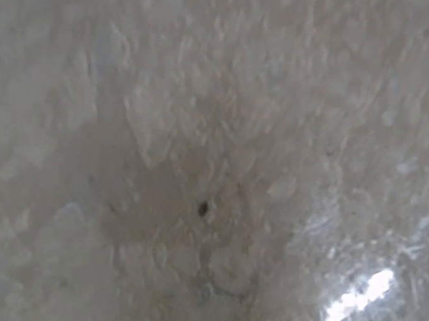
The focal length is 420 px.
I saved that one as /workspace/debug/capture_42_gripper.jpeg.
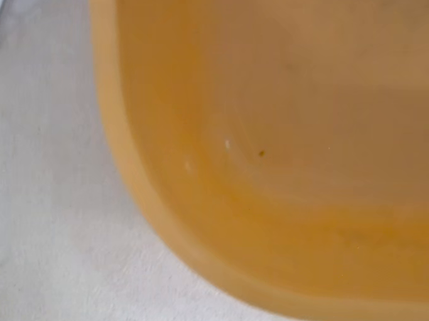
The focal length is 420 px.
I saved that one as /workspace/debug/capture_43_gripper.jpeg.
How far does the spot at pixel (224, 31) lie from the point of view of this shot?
0.150 m.
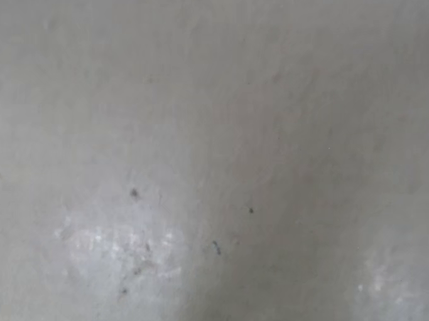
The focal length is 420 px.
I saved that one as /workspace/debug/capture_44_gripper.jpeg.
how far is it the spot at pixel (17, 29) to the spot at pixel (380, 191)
0.091 m.
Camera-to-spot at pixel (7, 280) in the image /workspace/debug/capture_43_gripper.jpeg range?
0.167 m.
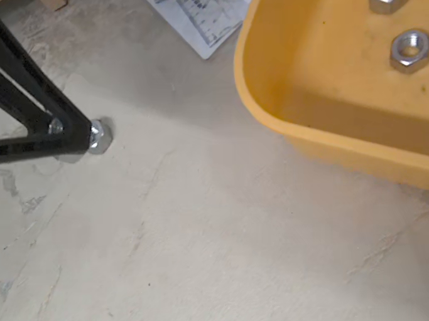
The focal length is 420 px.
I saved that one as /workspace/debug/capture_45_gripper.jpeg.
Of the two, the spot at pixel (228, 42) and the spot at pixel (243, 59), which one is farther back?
The spot at pixel (228, 42).
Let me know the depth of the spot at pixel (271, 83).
0.286 m.
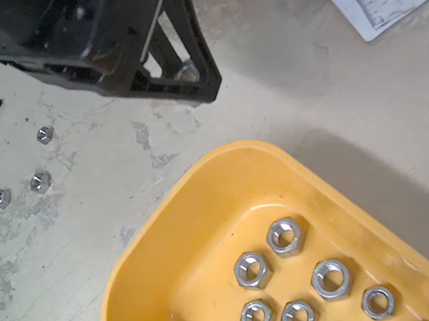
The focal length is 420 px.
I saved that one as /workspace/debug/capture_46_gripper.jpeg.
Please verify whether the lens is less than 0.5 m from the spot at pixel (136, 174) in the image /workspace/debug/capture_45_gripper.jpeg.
Yes.
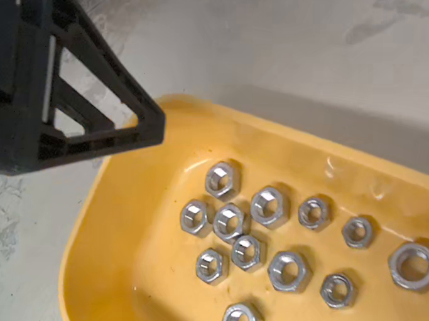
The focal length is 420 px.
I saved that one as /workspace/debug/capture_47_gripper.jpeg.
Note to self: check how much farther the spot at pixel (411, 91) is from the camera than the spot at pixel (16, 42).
0.124 m.
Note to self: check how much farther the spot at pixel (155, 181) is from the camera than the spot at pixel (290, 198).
0.043 m.
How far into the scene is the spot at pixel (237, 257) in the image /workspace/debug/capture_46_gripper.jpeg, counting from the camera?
0.313 m.
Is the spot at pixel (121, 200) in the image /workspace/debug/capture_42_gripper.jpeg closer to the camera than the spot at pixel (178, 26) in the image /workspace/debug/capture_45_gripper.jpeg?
Yes.
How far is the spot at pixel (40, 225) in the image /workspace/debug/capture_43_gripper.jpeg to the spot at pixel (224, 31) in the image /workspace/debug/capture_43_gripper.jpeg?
0.096 m.
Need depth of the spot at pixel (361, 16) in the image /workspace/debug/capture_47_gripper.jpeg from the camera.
0.308 m.
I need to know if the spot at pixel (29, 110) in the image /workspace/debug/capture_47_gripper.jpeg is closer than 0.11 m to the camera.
No.
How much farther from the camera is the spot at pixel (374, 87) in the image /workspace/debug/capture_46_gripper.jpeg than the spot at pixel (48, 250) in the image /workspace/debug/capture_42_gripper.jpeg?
0.219 m.
